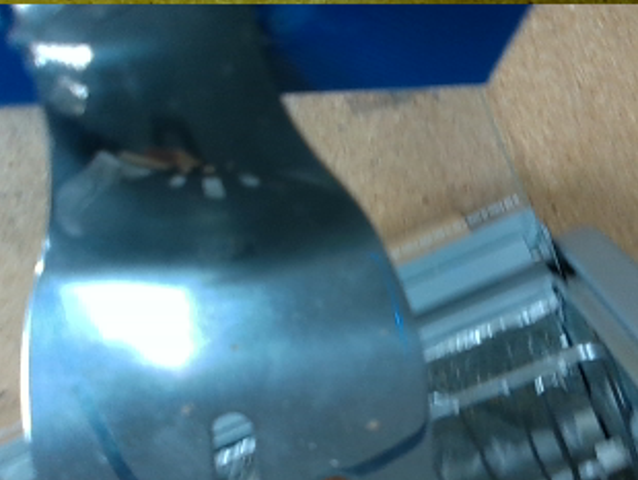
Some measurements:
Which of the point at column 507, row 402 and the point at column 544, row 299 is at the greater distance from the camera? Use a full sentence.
Between the point at column 507, row 402 and the point at column 544, row 299, the object deeper in the scene is the point at column 507, row 402.
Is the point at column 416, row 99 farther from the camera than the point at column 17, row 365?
nope
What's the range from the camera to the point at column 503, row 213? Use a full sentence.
From where the picture was taken, the point at column 503, row 213 is about 26.4 cm away.
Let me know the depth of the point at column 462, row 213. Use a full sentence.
The point at column 462, row 213 sits 33.1 cm from the camera.
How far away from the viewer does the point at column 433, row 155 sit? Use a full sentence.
The distance between the lens and the point at column 433, row 155 is 31.7 cm.
